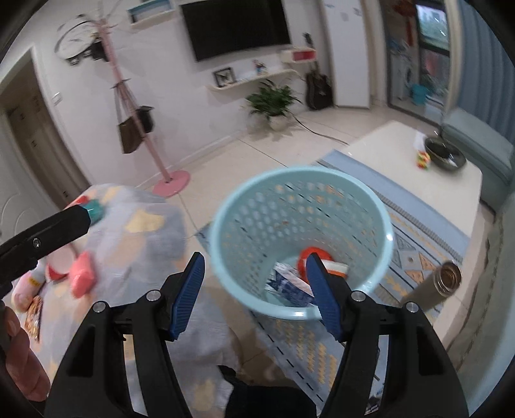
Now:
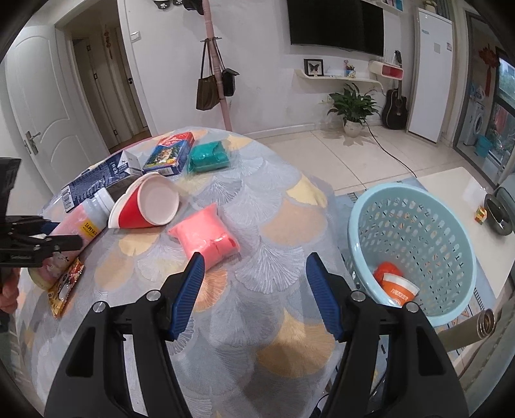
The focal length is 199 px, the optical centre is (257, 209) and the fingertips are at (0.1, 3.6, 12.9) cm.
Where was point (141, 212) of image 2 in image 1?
[53, 268]
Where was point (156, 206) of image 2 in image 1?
[60, 261]
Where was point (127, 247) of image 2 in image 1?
[57, 292]
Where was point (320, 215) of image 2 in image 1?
[142, 239]
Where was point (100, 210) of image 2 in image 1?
[37, 272]
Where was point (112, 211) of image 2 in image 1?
[45, 271]
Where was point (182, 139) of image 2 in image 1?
[79, 202]
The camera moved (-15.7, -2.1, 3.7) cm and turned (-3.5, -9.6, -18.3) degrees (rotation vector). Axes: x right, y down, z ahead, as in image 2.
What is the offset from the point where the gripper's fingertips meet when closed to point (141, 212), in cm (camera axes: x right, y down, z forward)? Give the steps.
Match in image 1: (53, 268)
Lens distortion: too large to triangulate
Depth ~ 16.6 cm
Right of the camera ~ -11.1 cm
Down from the camera ~ 0.3 cm
From the fingertips = (right, down, depth) - fingertips = (-11.1, 0.3, 16.6) - (0.1, 3.6, 12.9) = (-11.2, -3.3, 3.7) cm
If I closed now, would that point be between the fingertips? no
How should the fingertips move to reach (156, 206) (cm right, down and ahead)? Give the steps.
Match in image 1: (60, 261)
Lens distortion: too large to triangulate
Depth ~ 18.2 cm
Right of the camera ~ -10.2 cm
Down from the camera ~ -0.3 cm
From the fingertips = (right, down, depth) - fingertips = (-10.2, -0.3, 18.2) - (0.1, 3.6, 12.9) = (-10.3, -3.9, 5.3) cm
If I closed now, would that point be between the fingertips? no
